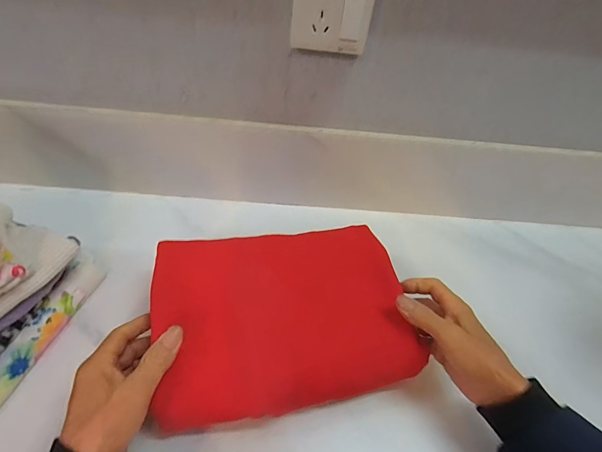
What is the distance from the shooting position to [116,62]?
41.8 centimetres

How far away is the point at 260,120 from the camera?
0.471 metres

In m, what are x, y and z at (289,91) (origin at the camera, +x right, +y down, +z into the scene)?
(-0.015, -0.179, 0.443)

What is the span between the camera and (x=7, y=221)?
35.8 cm

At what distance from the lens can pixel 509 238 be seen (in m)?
0.549

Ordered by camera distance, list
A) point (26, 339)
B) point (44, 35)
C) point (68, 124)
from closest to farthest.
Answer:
point (26, 339), point (44, 35), point (68, 124)

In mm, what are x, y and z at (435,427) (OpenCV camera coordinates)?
(144, 215, 355)

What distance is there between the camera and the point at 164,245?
1.272 feet

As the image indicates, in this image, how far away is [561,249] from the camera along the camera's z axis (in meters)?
0.542

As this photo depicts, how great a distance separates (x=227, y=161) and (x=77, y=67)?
21.8 cm

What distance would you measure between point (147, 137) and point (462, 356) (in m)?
0.479

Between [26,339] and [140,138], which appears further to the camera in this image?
[140,138]

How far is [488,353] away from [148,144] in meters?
0.494

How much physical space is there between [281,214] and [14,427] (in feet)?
1.340

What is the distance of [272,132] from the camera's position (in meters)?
0.484

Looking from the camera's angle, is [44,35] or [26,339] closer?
[26,339]

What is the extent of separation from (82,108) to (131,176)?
10.9 cm

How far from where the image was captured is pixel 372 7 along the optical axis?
0.350 metres

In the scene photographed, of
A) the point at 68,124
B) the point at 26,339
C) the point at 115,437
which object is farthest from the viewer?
the point at 68,124

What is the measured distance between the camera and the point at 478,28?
0.389 metres

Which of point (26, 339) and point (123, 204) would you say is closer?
point (26, 339)

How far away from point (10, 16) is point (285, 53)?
12.77 inches

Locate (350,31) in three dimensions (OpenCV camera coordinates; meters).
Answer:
(0.055, -0.214, 0.367)
